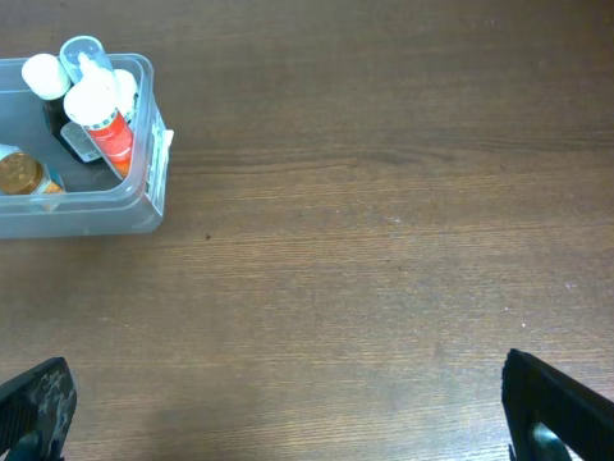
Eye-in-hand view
[INFO] jaw tip to the small bottle at pixel [46, 77] distance: 0.324 m
